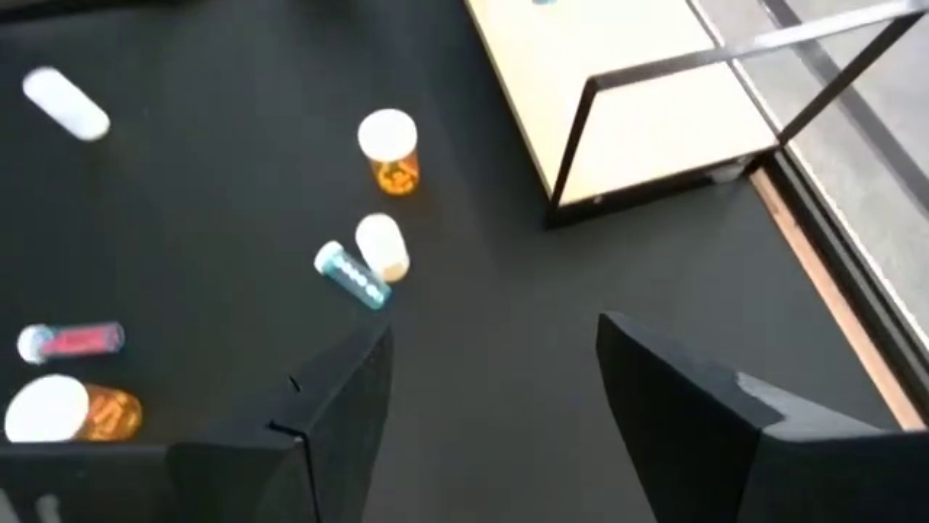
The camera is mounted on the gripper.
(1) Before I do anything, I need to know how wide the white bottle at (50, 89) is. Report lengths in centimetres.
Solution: Approx. 3.5cm.
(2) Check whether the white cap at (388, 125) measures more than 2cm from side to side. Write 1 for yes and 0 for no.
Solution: 1
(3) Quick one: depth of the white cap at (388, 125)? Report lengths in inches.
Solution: Approx. 14.7in.
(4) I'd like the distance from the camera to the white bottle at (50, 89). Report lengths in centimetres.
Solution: Approx. 40.7cm.
